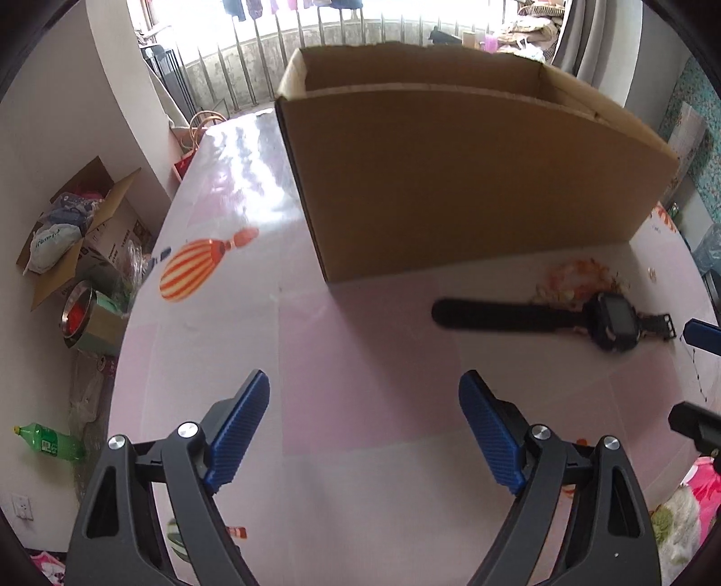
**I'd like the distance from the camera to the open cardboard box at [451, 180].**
10.9 centimeters.

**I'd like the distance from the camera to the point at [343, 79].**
20.8 centimeters.

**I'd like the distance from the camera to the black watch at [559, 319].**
13.3 centimeters.

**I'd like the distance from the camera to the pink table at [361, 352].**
13.5 centimeters.

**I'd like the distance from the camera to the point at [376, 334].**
13.9 centimeters.

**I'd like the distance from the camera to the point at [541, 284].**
14.6 centimeters.

